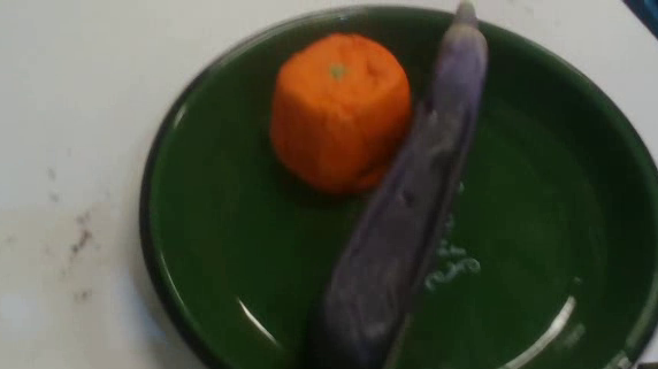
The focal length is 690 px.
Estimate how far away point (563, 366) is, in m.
0.283
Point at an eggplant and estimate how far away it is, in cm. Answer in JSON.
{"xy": [402, 230], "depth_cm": 26.9}
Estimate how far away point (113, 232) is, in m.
0.305
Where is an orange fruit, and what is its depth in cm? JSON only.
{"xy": [339, 109], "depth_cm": 28.6}
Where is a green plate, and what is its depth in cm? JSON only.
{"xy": [557, 230], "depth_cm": 32.4}
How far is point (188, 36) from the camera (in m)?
0.365
